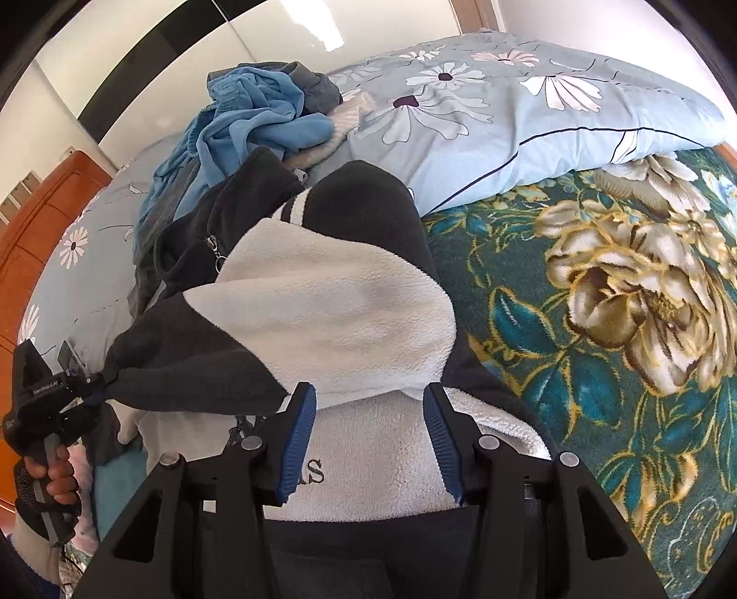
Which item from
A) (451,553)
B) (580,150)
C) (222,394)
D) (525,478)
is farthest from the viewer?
(580,150)

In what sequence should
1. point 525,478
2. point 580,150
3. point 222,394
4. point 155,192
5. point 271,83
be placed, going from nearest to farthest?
1. point 525,478
2. point 222,394
3. point 580,150
4. point 271,83
5. point 155,192

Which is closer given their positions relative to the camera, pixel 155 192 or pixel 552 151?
pixel 552 151

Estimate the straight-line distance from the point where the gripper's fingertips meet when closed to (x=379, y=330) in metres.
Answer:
0.04

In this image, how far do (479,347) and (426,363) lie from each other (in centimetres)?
4.9

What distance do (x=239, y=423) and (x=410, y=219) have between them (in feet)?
0.65

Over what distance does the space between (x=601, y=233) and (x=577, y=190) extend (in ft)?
0.20

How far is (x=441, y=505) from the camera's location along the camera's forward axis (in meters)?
0.13

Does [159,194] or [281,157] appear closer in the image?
[281,157]

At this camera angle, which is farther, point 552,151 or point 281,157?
point 281,157

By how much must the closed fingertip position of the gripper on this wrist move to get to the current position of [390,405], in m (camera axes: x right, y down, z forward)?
(0.013, 0.016, 0.034)

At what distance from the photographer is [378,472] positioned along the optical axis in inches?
5.78

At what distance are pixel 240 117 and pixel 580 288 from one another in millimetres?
342

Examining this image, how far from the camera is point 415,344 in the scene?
15.2 centimetres

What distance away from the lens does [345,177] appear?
0.18 metres

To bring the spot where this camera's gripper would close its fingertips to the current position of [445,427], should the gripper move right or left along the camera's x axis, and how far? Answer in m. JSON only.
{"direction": "right", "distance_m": 0.025}

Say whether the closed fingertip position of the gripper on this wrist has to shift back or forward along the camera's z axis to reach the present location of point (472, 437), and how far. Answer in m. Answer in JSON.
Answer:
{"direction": "back", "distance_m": 0.047}

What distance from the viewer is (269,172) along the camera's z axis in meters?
0.20

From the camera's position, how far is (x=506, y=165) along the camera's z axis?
0.20 m

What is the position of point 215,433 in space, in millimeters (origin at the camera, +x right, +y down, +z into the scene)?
(-133, 101, 206)

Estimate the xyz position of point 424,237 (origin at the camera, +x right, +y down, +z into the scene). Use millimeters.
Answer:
(38, -53, 181)

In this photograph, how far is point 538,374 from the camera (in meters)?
0.15

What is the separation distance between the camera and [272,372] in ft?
0.51

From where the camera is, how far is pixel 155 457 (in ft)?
0.73

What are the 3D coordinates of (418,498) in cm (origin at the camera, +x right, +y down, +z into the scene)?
(2.8, 10.1, 13.3)

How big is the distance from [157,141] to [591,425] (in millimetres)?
1546

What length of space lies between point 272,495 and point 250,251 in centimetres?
16.6
